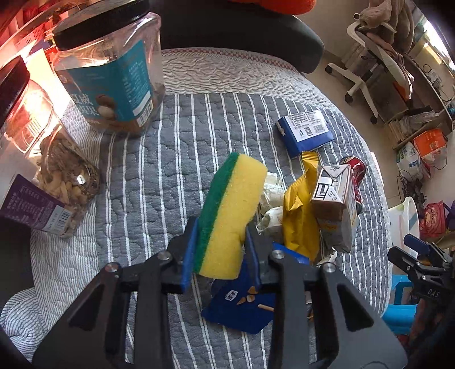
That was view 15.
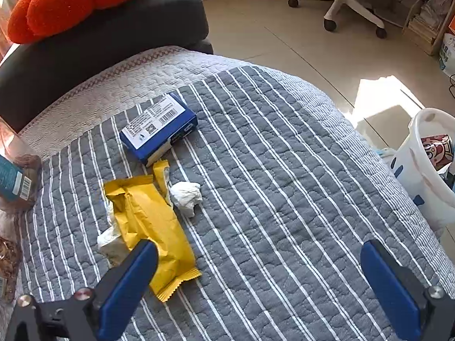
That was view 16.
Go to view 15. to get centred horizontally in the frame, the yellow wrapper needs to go left.
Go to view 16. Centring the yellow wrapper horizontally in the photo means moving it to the right.
